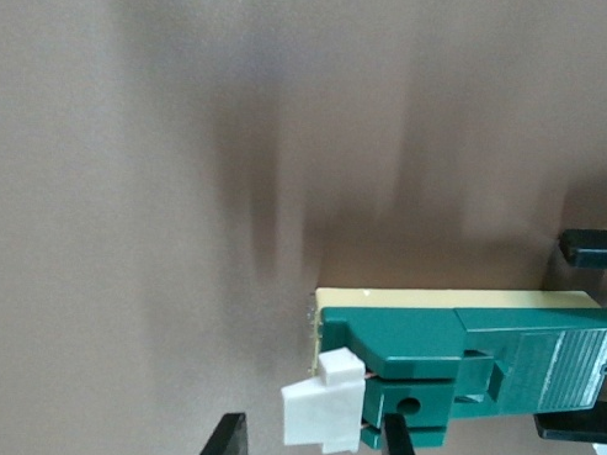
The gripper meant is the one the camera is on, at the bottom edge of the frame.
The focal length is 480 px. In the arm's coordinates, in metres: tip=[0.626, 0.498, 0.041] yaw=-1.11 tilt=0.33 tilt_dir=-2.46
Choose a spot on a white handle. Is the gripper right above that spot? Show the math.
White handle: at (326, 398)
Where the gripper would land: (312, 444)
Error right in the picture ≈ 0.005 m
Error up in the picture ≈ 0.020 m
Picture right, in the arm's axes = (cos(yaw), sin(yaw)) = (cos(-1.11), sin(-1.11)) = (0.445, -0.896)
Picture up, in the arm's axes = (-sin(yaw), cos(yaw)) = (0.896, 0.445)
Move = error right × picture right + error up × picture up = 0.005 × (0.445, -0.896) + 0.020 × (0.896, 0.445) = (0.020, 0.004) m
Goal = tip + move = (0.626, 0.498) + (0.020, 0.004) = (0.646, 0.502) m
Distance to move = √(0.020² + 0.004²) = 0.02040 m
Lined up (within 0.02 m)? 0.02040 ≥ 0.02, so no
